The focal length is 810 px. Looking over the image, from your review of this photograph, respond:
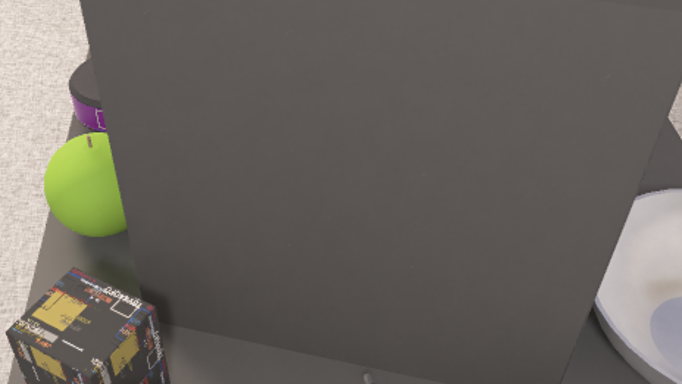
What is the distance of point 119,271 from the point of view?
1.888 ft

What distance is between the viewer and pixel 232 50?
15.01 inches

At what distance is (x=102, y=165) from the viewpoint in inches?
21.92

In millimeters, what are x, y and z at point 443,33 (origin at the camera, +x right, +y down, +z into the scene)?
(43, -68, 352)

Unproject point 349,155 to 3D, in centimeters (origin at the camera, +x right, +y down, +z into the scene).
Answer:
(0.4, -1.8, 40.8)

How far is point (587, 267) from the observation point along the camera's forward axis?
1.388ft

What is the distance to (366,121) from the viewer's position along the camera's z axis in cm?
39.2

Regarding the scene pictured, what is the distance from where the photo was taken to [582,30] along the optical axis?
13.28 inches

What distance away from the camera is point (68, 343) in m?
0.43

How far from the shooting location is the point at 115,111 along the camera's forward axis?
42.3cm

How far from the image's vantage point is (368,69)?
1.221ft
